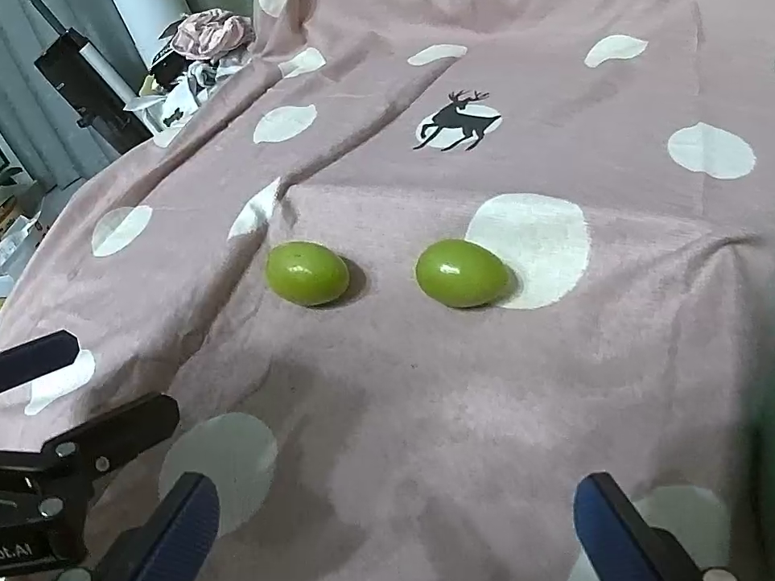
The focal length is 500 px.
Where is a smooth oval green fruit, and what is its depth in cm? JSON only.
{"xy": [459, 275], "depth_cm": 23.3}
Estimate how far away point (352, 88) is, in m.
0.462
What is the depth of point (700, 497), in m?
0.135
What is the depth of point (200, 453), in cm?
23.6
